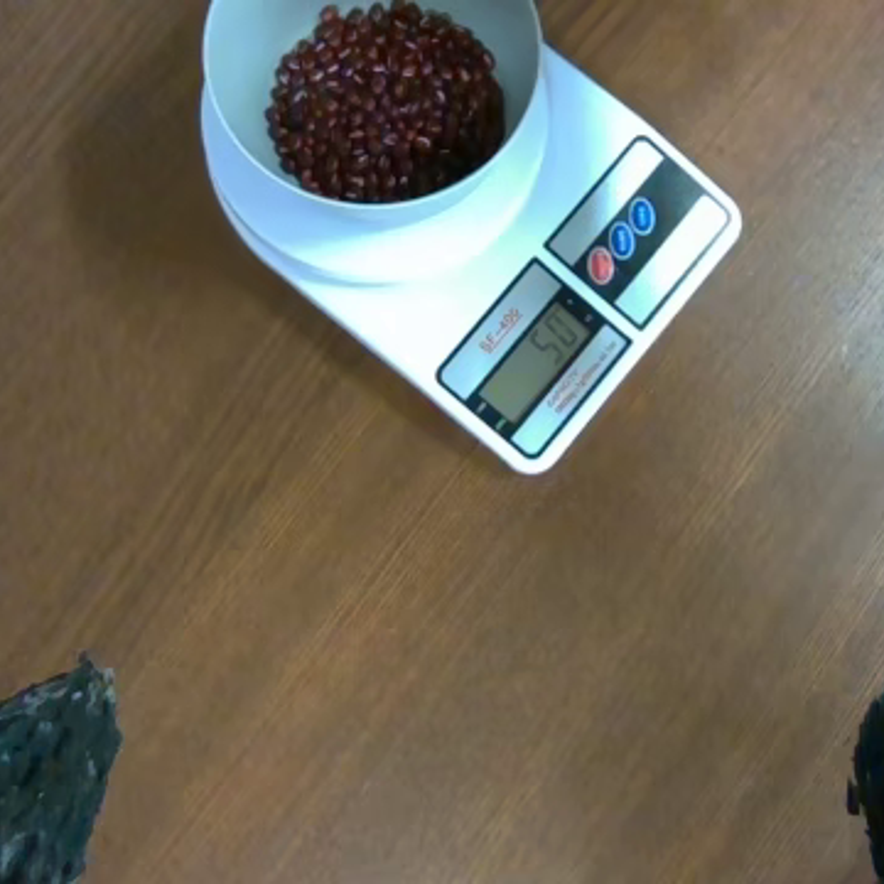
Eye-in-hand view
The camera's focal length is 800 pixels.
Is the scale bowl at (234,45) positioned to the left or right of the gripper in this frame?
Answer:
left
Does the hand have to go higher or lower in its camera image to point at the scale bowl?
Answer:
up
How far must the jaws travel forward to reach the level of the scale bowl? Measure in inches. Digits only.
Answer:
10.0
